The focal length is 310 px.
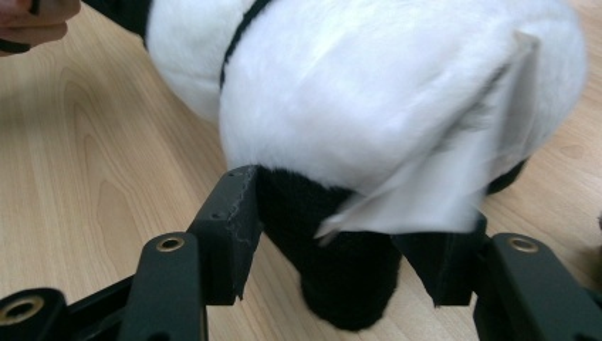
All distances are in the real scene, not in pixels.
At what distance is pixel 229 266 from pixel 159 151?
20.3 cm

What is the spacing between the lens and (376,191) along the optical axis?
97mm

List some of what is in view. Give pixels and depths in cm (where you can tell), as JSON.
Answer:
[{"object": "white label", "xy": [455, 171]}, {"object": "panda", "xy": [348, 270], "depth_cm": 12.2}]

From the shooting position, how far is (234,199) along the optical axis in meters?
0.08

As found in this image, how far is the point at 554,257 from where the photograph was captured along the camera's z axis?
0.204 ft

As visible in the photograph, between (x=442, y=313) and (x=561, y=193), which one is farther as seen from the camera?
(x=561, y=193)

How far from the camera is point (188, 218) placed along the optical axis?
209 mm

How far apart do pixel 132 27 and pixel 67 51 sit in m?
0.24

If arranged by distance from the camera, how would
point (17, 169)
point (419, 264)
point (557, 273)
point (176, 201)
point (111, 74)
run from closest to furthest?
point (557, 273) < point (419, 264) < point (176, 201) < point (17, 169) < point (111, 74)

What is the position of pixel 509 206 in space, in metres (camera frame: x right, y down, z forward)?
(0.130, 0.023, 0.191)

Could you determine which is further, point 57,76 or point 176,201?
point 57,76

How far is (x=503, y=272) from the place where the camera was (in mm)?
60

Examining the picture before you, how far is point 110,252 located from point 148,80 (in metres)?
0.17

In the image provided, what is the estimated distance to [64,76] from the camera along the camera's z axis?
1.032 ft

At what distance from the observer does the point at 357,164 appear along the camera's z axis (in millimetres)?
94

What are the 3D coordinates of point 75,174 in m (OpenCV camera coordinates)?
(-0.176, 0.003, 0.241)

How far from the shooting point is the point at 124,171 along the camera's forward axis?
0.778 ft
